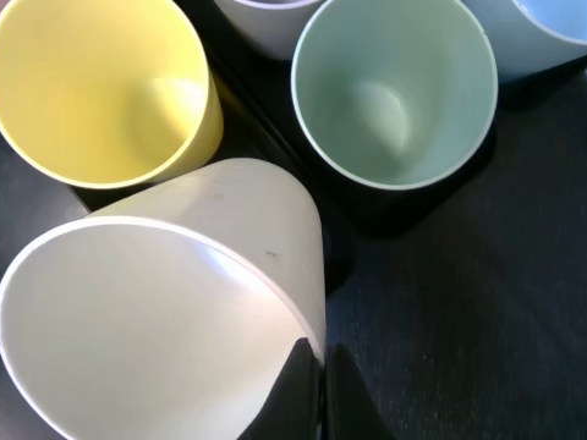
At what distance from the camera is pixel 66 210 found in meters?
0.233

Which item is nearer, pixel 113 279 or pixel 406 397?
pixel 113 279

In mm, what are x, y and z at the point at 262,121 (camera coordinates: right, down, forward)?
(-17, -55, 226)

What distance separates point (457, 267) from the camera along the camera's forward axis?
228 mm

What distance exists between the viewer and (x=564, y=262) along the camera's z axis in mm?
226

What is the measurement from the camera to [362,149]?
8.74 inches

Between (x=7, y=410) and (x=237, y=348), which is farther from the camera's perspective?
(x=7, y=410)

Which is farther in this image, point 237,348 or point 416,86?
point 416,86

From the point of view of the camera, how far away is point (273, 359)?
125 mm

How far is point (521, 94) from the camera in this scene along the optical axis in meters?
0.220

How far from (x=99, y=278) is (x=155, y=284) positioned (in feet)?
0.068

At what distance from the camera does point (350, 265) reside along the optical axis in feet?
0.755

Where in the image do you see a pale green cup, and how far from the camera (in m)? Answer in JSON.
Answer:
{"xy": [395, 91], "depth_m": 0.217}

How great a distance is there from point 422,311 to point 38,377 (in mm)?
193

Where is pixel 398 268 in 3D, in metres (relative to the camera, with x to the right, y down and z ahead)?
(0.061, 0.028, 0.229)

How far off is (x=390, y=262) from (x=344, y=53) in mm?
116

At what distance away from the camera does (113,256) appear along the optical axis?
0.118 m

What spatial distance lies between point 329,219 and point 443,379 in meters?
0.120
